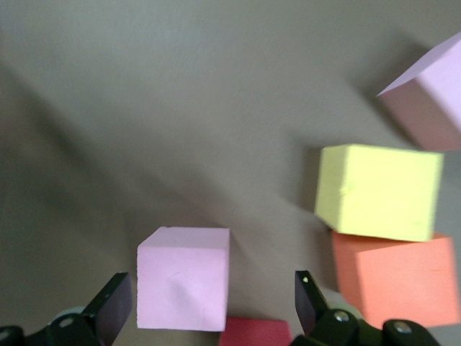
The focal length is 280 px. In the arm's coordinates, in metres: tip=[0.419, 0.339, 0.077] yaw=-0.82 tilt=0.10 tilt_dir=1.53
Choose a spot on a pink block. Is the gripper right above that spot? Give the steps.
Pink block: at (184, 277)
Spot straight below the gripper: (218, 261)
Offset right in the image ≈ -0.023 m
Offset up in the image ≈ -0.011 m
Image right, in the arm's axes = (cos(yaw), sin(yaw)) = (cos(-0.82), sin(-0.82)) = (0.682, -0.731)
Image up, in the arm's axes = (-sin(yaw), cos(yaw)) = (0.731, 0.682)
Move = offset right × image right + offset up × image up = -0.023 × (0.682, -0.731) + (-0.011) × (0.731, 0.682) = (-0.024, 0.009) m
Target = tip + move = (0.419, 0.339) + (-0.024, 0.009) = (0.395, 0.348) m
Distance to move = √((-0.024)² + 0.009²) = 0.026 m
Lined up (within 0.02 m)? 0.026 ≥ 0.02, so no
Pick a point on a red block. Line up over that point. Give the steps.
Red block: at (255, 333)
Spot straight below the gripper: (218, 261)
Offset right in the image ≈ 0.025 m
Offset up in the image ≈ -0.077 m
Image right, in the arm's axes = (cos(yaw), sin(yaw)) = (cos(-0.82), sin(-0.82)) = (0.682, -0.731)
Image up, in the arm's axes = (-sin(yaw), cos(yaw)) = (0.731, 0.682)
Move = offset right × image right + offset up × image up = 0.025 × (0.682, -0.731) + (-0.077) × (0.731, 0.682) = (-0.039, -0.071) m
Target = tip + move = (0.419, 0.339) + (-0.039, -0.071) = (0.380, 0.268) m
Distance to move = √((-0.039)² + (-0.071)²) = 0.081 m
Lined up to begin with (within 0.02 m)? 0.081 ≥ 0.02, so no
